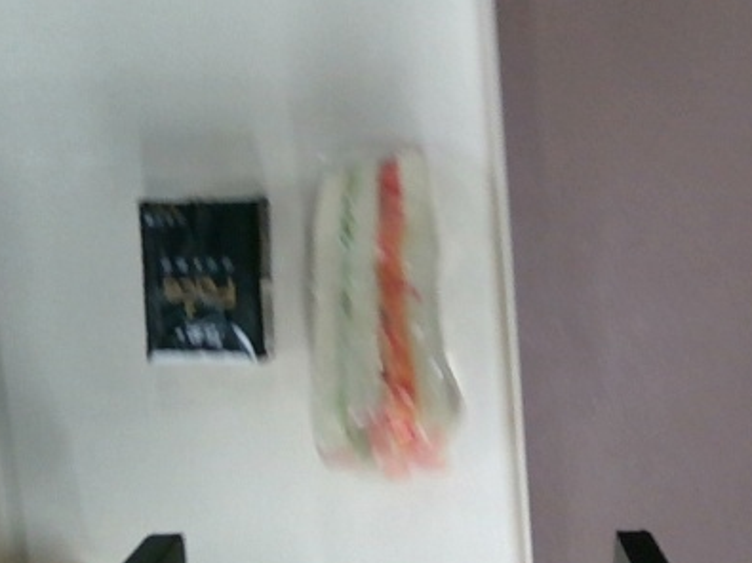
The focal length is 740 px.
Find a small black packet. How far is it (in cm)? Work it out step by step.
Pixel: (206, 263)
Endpoints: (203, 200), (207, 352)
Apparent size = √((207 − 203)² + (352 − 200)²) = 152 px
Real size ≈ 6.7 cm
Depth = focal length × real size ÷ apparent size = 740 × 6.7 ÷ 152 = 32.6 cm
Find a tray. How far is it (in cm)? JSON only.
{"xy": [219, 29], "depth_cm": 34.0}
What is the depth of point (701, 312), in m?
0.354
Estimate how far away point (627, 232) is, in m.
0.350
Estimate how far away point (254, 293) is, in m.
0.323
